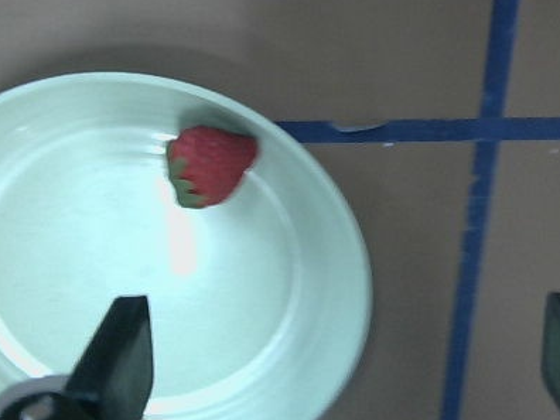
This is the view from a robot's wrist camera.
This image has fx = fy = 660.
<question>What's the camera's distance to the plate?</question>
<answer>27.5 cm</answer>
<question>Would you mind estimating how wide the strawberry is?</question>
<answer>3.0 cm</answer>
<question>the depth at the strawberry?</question>
<answer>23.9 cm</answer>
